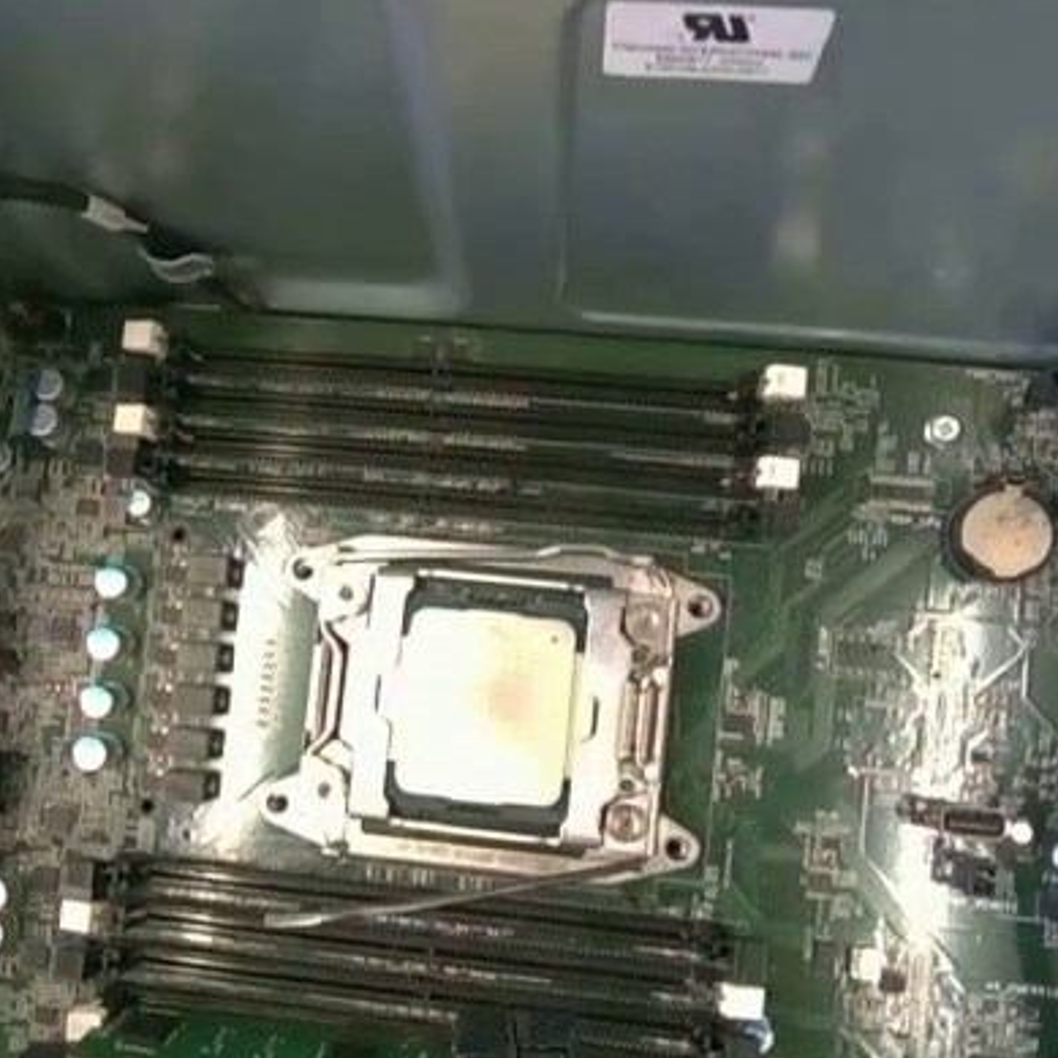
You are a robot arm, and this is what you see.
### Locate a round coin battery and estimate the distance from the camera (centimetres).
(999, 531), 24.2 centimeters

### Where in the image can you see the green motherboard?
(888, 686)

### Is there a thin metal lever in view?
yes

